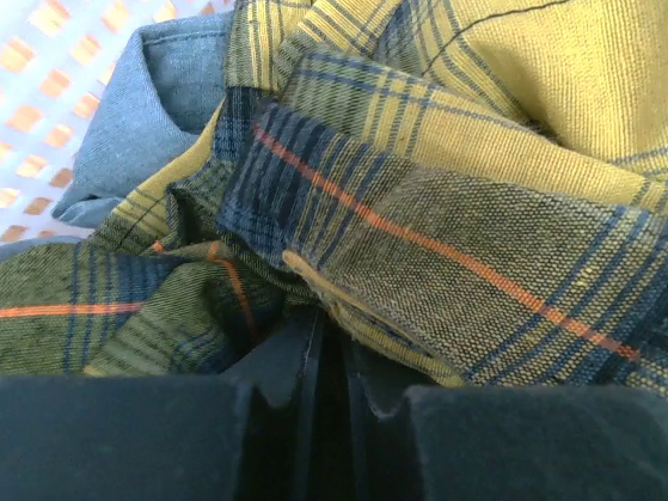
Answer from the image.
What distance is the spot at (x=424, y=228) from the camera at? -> about 8.7 centimeters
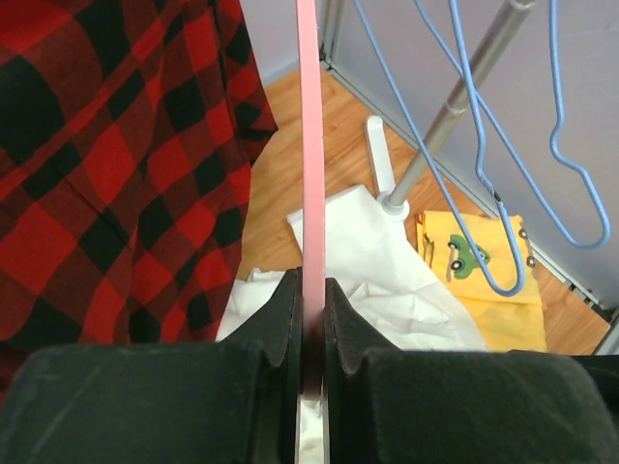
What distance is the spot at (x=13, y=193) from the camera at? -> about 18.9 centimeters
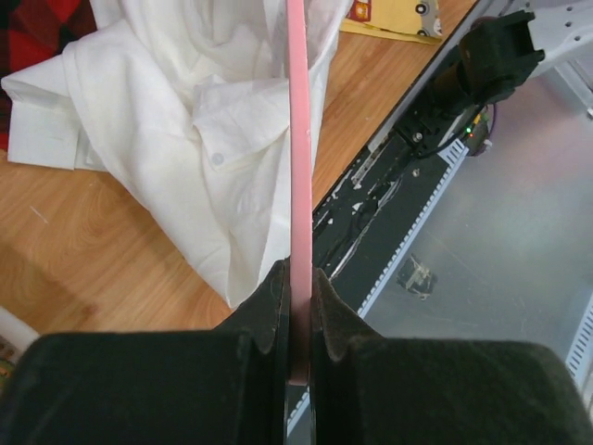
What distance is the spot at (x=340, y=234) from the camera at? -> about 45.7 centimeters
